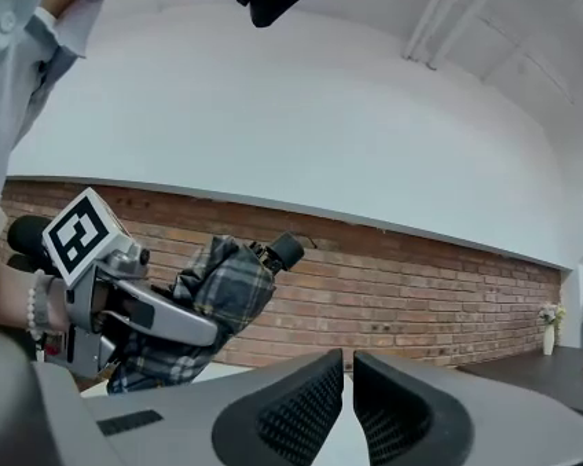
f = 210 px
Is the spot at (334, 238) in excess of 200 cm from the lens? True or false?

false

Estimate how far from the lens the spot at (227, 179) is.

90.1 cm

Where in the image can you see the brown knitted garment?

not in view

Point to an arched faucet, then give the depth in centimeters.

arched faucet not visible

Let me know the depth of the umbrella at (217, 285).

20.0 cm

